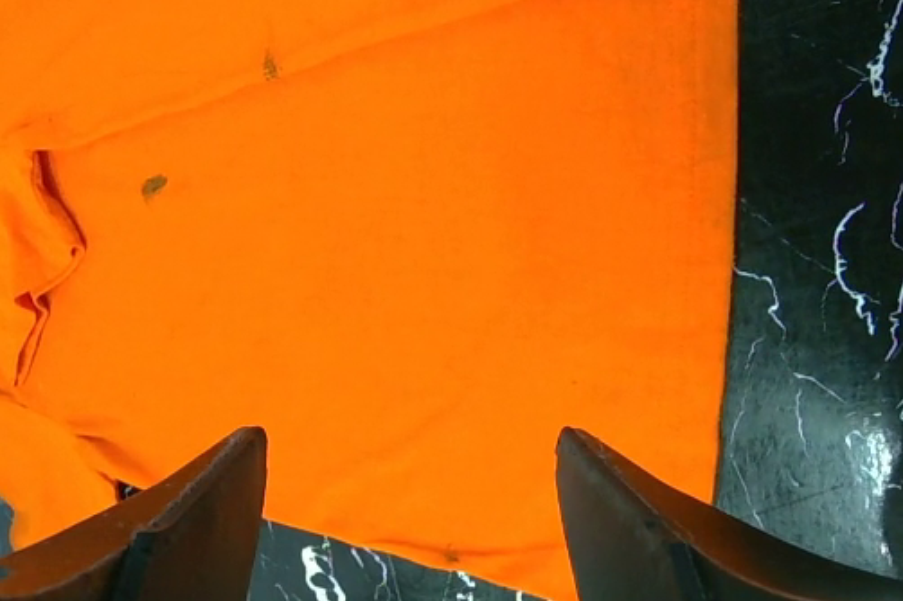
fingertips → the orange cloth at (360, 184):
17.5 cm
